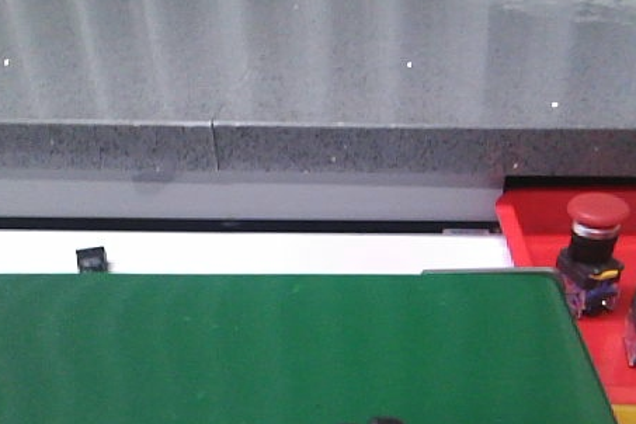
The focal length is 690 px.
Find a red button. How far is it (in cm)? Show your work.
Position in the image: (595, 211)
Endpoints: (567, 210), (629, 210)
Span in pixels = 629 - 567 = 62 px
Physical span ≈ 3.7 cm
Depth = focal length × physical span / span in pixels = 690 × 3.7 / 62 = 41.2 cm
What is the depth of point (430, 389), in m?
0.311
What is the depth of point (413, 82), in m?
0.592
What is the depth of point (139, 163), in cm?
53.6
